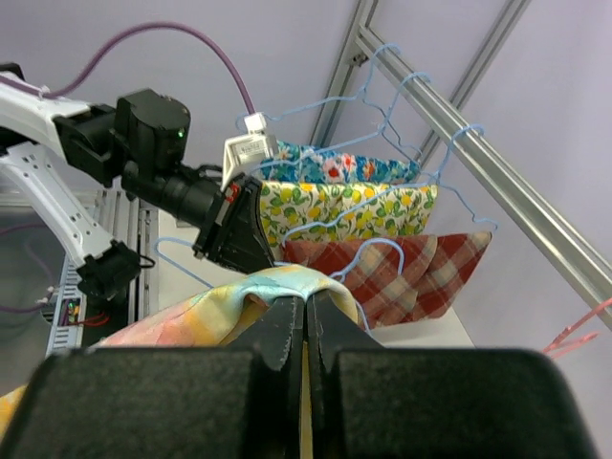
In this image, which is closer: the spot at pixel 421,425 or the spot at pixel 323,136?
the spot at pixel 421,425
In this image, which is closer: the spot at pixel 472,291 or the spot at pixel 281,192?
the spot at pixel 281,192
In this image, which is closer: the spot at pixel 545,86 or the spot at pixel 64,202?
the spot at pixel 64,202
What's the camera's distance to the spot at pixel 163,36?
64 centimeters
